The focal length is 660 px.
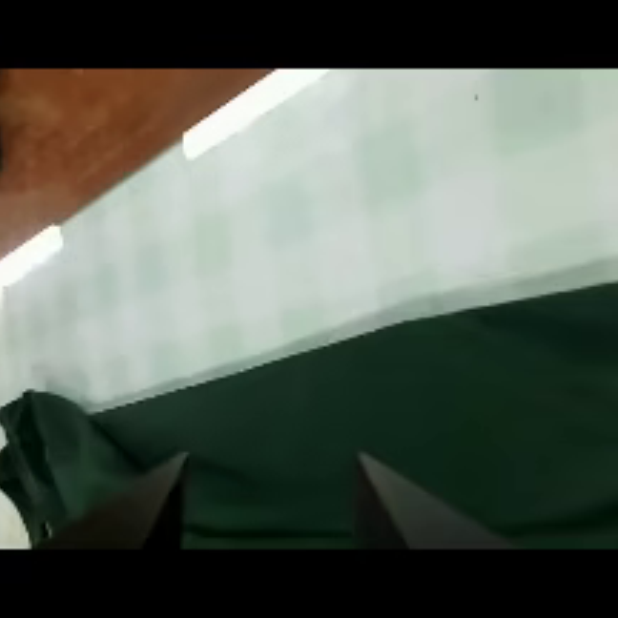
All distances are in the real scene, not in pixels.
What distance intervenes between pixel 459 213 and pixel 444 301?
42 mm

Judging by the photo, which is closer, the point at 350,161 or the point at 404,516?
the point at 404,516

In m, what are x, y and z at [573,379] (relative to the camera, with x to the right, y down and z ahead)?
(0.109, 0.029, 0.278)

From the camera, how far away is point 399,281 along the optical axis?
1.117 feet

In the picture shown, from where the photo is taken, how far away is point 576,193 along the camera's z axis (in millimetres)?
279

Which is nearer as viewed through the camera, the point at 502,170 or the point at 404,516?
the point at 404,516

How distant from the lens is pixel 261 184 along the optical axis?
1.352 ft

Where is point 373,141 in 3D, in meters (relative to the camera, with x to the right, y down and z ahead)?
(0.033, -0.087, 0.350)

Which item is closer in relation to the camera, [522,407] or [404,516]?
[404,516]

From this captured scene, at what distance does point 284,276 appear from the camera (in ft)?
1.306

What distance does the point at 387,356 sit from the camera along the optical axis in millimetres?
339

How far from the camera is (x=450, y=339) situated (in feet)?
1.031

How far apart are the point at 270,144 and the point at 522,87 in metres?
0.160

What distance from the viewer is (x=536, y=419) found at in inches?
11.37

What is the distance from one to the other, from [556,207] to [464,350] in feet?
0.240

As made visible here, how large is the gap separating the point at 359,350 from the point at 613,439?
12.9 cm

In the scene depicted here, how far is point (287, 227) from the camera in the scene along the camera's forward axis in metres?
0.394

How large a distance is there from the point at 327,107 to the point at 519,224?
0.443 ft

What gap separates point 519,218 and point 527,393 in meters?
0.076

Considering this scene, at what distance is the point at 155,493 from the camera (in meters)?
0.158

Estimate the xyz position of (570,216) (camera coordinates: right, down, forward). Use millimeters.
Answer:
(107, -38, 281)
